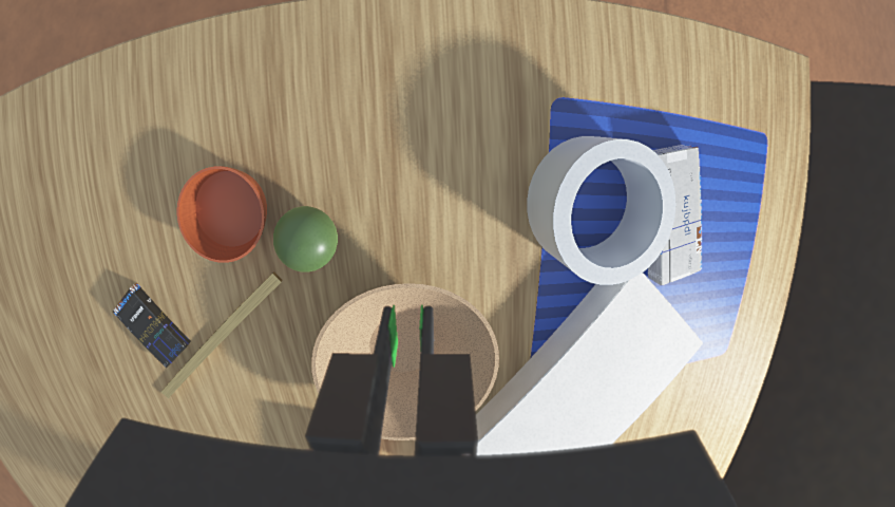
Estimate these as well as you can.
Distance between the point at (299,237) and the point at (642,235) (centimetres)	24.0
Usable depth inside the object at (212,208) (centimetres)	2.1
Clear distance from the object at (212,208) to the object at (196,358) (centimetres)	2.6
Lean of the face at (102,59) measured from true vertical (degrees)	90
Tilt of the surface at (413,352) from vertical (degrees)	90
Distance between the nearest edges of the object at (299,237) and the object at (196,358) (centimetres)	2.3
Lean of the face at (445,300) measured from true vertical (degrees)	42
